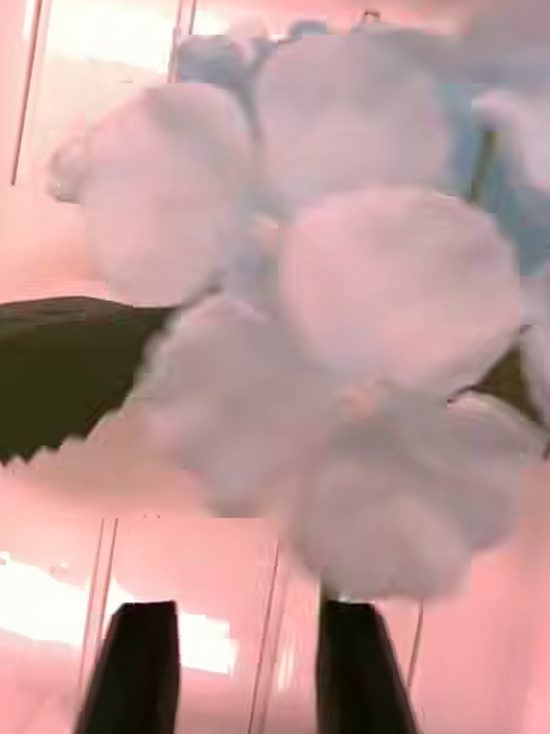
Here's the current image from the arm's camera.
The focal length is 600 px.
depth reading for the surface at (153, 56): 18.9 cm
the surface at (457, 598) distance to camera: 21.0 cm
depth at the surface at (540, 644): 21.5 cm
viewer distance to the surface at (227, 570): 20.8 cm
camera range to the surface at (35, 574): 20.5 cm
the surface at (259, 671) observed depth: 21.1 cm
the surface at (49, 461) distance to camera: 20.1 cm
